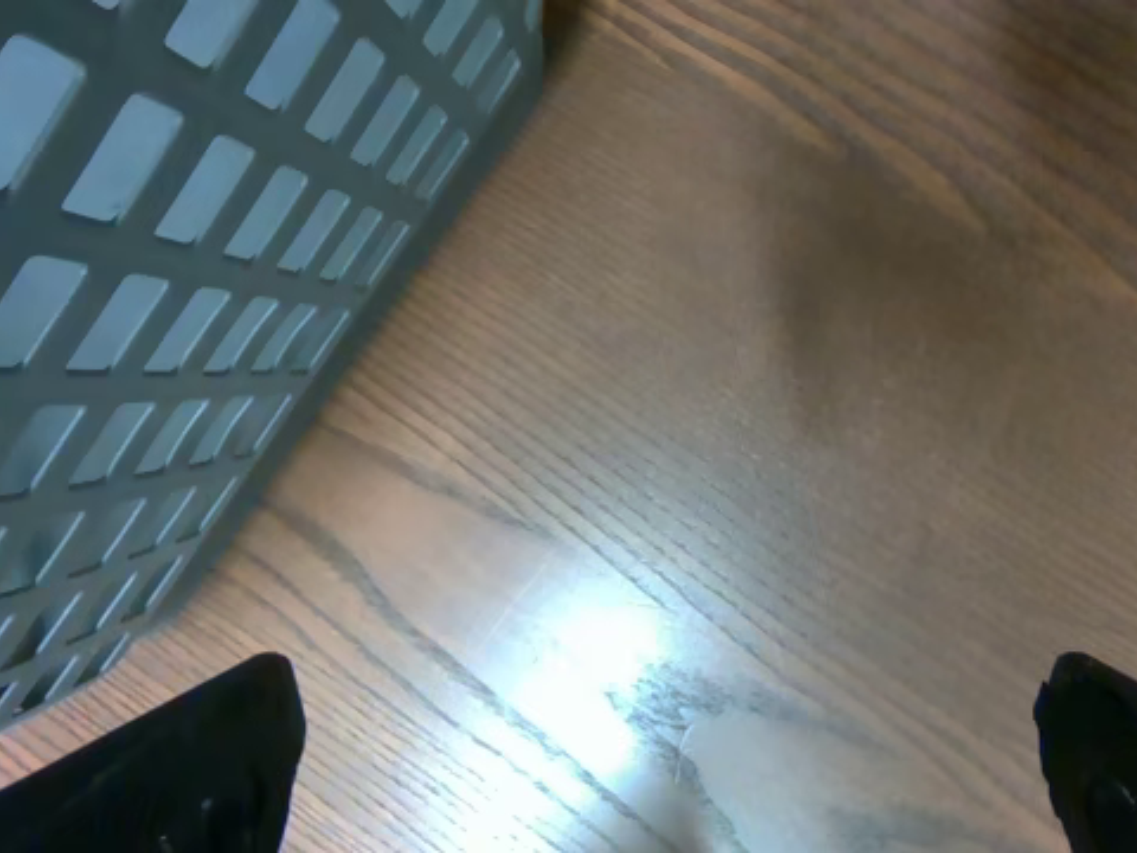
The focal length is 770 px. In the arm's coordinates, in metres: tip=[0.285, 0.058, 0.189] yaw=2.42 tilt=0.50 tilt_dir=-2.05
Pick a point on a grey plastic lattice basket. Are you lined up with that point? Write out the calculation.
Grey plastic lattice basket: at (185, 164)
Going straight down, the gripper lands at: (725, 533)
Offset right in the image ≈ -0.106 m
Offset up in the image ≈ 0.090 m
Image right, in the arm's axes = (cos(yaw), sin(yaw)) = (cos(2.42), sin(2.42)) = (-0.751, 0.661)
Image up, in the arm's axes = (-sin(yaw), cos(yaw)) = (-0.661, -0.751)
Move = offset right × image right + offset up × image up = -0.106 × (-0.751, 0.661) + 0.090 × (-0.661, -0.751) = (0.020, -0.138) m
Goal = tip + move = (0.285, 0.058) + (0.020, -0.138) = (0.305, -0.080) m
Length of the move = √(0.020² + (-0.138)²) = 0.139 m
Lined up (within 0.02 m)? 0.139 ≥ 0.02, so no
